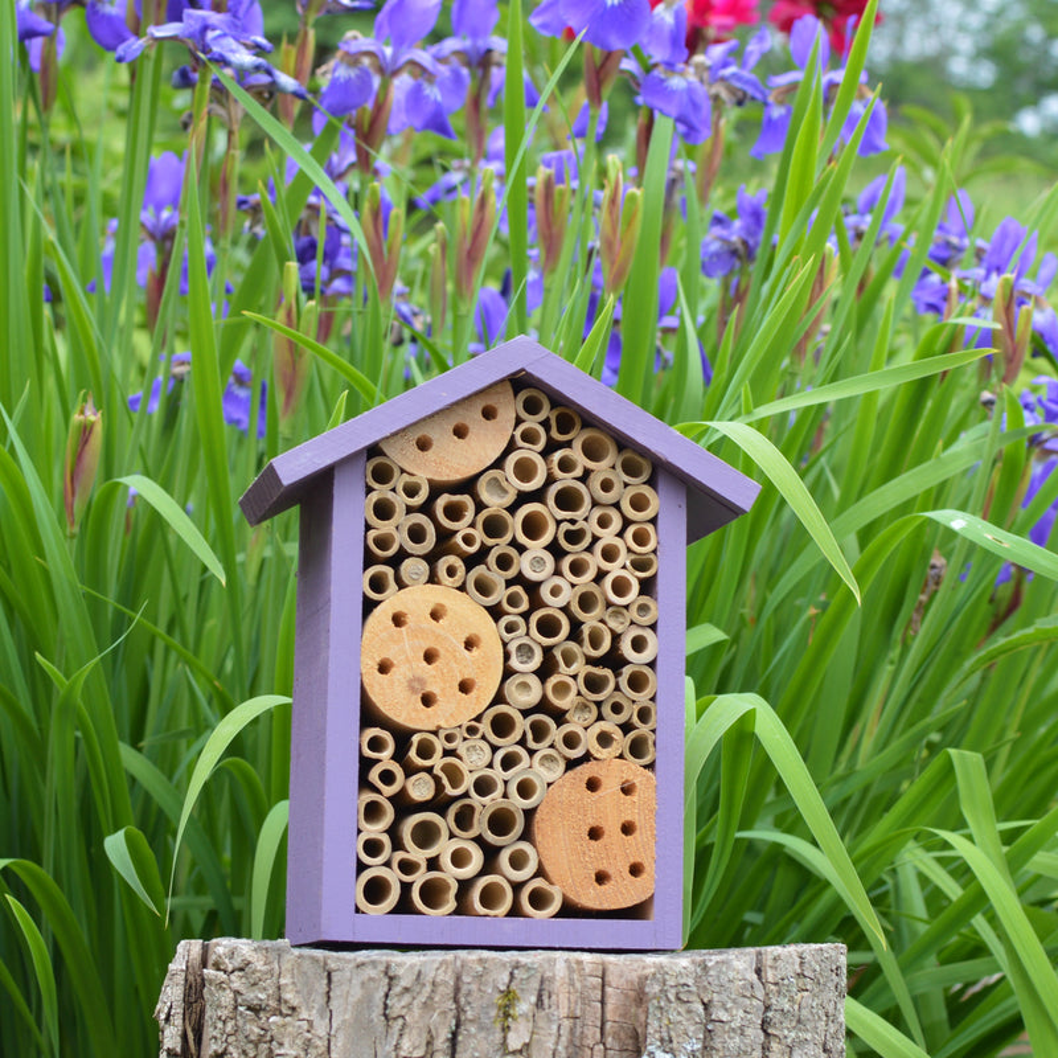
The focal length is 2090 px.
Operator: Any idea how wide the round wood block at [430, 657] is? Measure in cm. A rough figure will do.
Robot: Approximately 6 cm.
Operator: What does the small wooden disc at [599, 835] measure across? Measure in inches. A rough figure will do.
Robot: Approximately 2 in.
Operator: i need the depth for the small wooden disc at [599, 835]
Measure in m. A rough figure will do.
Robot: Approximately 0.86 m.
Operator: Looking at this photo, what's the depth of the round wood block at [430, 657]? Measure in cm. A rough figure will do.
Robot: Approximately 85 cm.
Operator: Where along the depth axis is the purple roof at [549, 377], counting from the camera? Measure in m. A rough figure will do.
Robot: Approximately 0.87 m.
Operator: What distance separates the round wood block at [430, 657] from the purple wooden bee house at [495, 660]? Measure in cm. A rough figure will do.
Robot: Approximately 3 cm.
